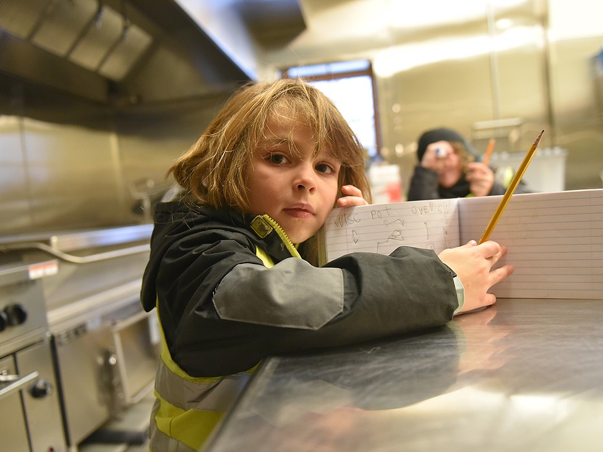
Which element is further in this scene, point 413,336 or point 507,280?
point 507,280

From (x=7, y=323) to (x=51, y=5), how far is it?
47.4 inches

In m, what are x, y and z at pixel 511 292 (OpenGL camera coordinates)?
(0.29, -0.09, -0.59)

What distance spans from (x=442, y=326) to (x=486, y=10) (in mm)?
3203

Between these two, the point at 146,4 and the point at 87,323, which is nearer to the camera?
the point at 87,323

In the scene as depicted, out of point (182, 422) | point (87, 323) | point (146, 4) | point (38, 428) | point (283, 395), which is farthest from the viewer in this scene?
point (146, 4)

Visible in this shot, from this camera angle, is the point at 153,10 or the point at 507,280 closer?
the point at 507,280

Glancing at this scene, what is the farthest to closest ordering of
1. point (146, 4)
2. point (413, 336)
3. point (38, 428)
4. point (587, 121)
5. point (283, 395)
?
point (587, 121), point (146, 4), point (38, 428), point (413, 336), point (283, 395)

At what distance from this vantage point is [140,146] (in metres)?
2.61

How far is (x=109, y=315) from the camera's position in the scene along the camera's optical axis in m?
1.47

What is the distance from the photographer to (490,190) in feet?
5.20

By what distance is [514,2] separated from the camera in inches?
116

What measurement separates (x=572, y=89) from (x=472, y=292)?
299cm

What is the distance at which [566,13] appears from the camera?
2827 mm

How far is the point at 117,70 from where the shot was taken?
230 cm

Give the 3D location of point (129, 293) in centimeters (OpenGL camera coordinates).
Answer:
(-63, -25, -161)

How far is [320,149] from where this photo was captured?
0.69 metres

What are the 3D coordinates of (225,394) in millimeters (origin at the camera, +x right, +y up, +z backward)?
(-90, -201, -519)

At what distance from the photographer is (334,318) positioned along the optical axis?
1.39ft

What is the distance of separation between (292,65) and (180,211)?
2.95 meters

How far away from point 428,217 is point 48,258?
1124 mm

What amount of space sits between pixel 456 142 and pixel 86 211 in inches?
71.4

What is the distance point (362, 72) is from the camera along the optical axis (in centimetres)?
325
